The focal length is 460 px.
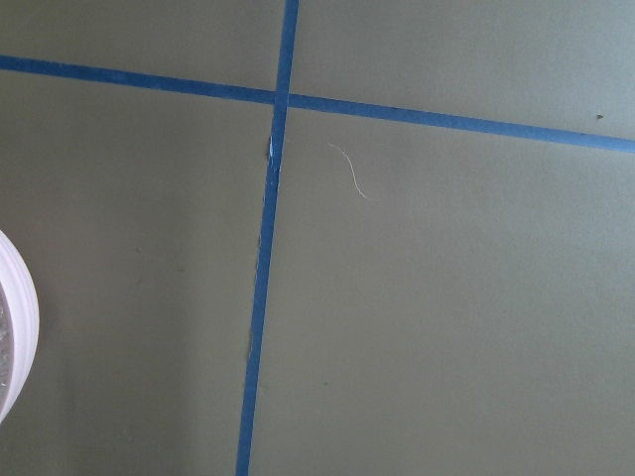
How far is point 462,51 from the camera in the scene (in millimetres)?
356

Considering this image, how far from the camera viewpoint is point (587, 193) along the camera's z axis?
37.5 cm

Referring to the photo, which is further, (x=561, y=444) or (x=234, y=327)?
(x=561, y=444)

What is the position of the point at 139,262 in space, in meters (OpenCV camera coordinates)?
(-0.136, 0.020, 0.347)

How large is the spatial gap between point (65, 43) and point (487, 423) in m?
0.443

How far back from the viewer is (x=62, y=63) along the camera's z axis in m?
0.331

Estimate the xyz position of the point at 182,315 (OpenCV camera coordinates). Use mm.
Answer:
(-105, 61, 354)

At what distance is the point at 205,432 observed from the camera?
1.191 ft

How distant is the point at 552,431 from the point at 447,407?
3.78 inches

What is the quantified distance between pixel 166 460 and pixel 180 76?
297mm

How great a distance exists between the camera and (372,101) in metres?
0.354

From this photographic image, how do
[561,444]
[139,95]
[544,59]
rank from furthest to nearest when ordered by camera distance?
[561,444]
[544,59]
[139,95]

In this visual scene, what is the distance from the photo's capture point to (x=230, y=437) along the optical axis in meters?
0.365

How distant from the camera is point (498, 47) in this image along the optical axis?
0.358 meters

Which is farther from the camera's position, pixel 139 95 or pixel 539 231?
pixel 539 231

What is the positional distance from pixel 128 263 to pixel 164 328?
0.187 feet

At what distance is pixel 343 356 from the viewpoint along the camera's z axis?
36.8 centimetres

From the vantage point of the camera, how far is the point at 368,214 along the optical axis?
361mm

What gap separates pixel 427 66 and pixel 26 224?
1.062 ft

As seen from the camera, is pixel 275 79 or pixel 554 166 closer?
pixel 275 79

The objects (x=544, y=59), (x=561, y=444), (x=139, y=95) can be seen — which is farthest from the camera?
(x=561, y=444)

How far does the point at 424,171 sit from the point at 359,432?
21.8cm

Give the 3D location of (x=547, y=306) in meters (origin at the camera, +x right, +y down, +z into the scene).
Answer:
(0.189, 0.058, 0.380)
